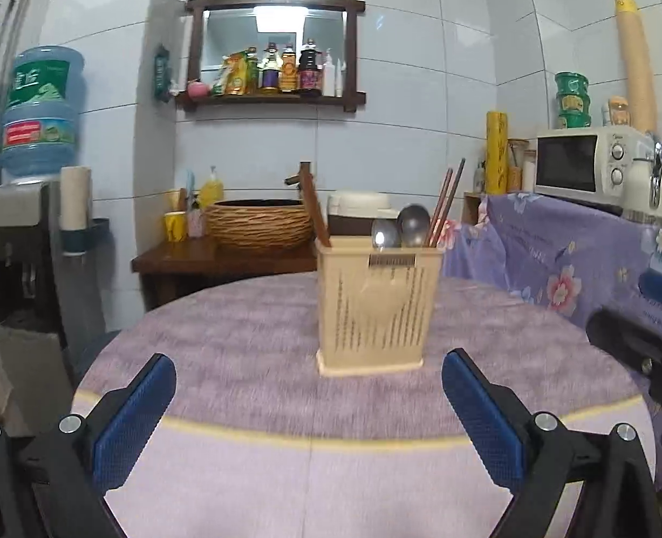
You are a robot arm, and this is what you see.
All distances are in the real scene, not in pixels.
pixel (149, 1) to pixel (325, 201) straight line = 105.2 centimeters
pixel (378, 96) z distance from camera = 127.3 centimeters
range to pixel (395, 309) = 37.1 centimeters
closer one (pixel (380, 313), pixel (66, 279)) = pixel (380, 313)
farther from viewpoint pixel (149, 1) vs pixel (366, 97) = pixel (366, 97)
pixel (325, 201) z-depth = 136.3 centimeters
